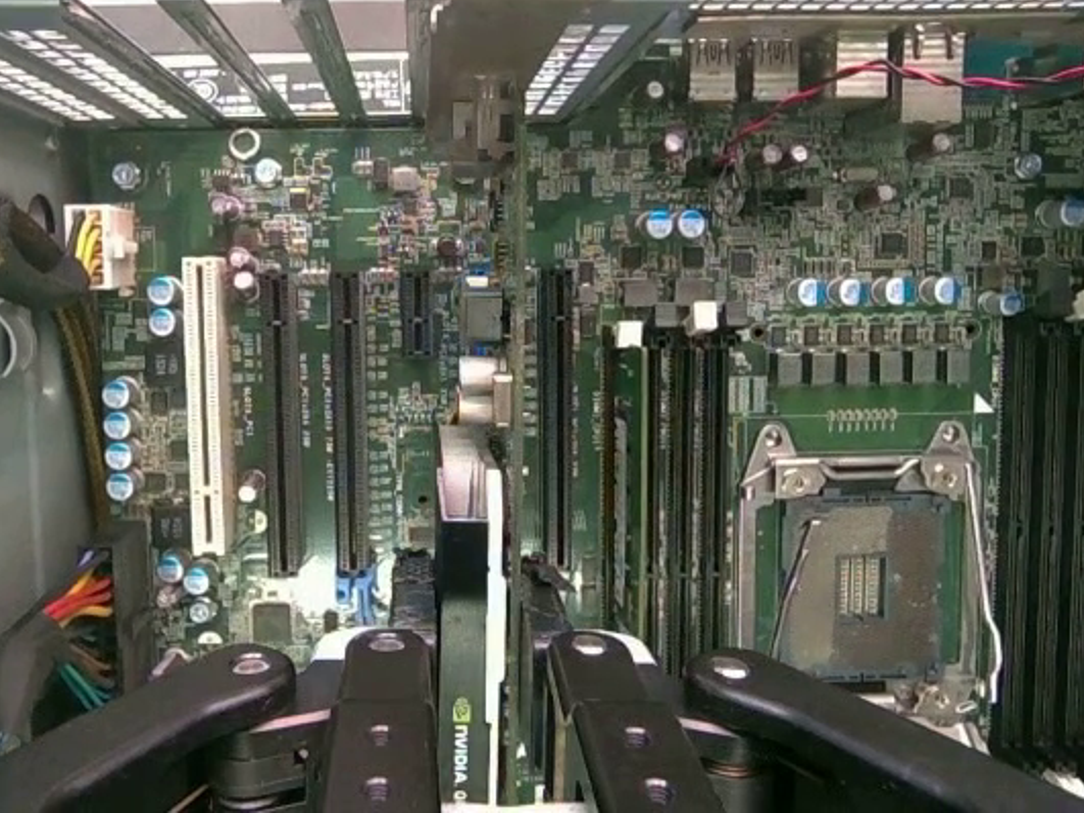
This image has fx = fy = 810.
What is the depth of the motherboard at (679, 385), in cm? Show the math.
Actual size ~ 27.6 cm
Endpoints: (103, 346), (1003, 408)
Apparent size = sqrt((1003 - 103)**2 + (408 - 346)**2) = 902 px
Depth = focal length * actual size / apparent size = 810 * 27.6 / 902 = 24.8 cm
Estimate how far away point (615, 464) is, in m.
0.243
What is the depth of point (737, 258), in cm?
24.0
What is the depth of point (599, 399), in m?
0.242
